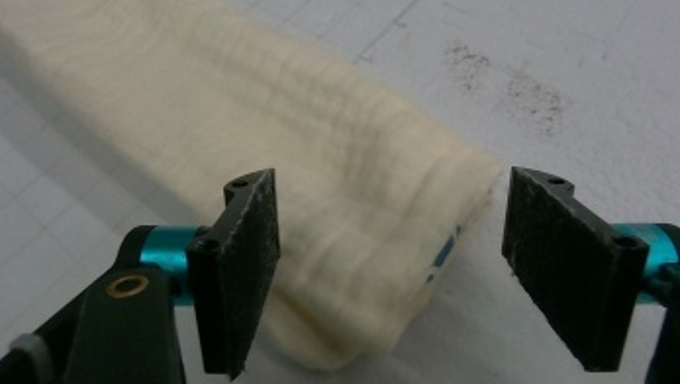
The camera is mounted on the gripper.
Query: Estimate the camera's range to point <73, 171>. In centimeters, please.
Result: 14.8 cm
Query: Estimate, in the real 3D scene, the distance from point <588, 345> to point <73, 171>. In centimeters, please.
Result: 15.8 cm
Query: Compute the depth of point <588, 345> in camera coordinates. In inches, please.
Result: 2.7 in
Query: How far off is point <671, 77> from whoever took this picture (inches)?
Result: 5.6 in
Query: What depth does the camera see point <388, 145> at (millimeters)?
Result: 115 mm
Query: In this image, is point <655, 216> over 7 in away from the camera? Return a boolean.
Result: false
